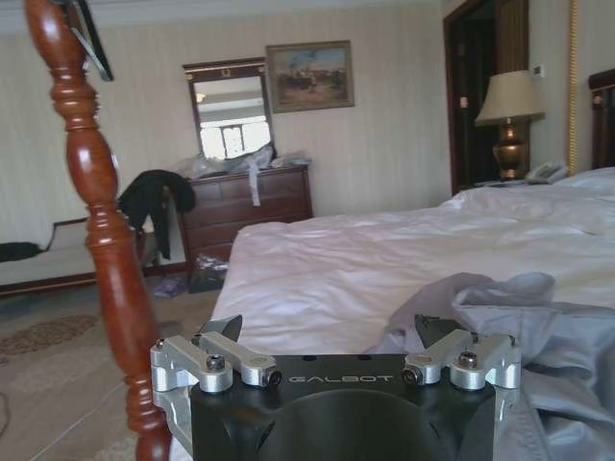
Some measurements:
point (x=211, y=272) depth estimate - 10 ft
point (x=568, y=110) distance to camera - 8 ft
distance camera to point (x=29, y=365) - 7 ft
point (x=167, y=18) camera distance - 11 ft
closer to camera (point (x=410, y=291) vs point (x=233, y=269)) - point (x=410, y=291)
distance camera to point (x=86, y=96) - 2 ft
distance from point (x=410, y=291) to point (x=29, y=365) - 7 ft
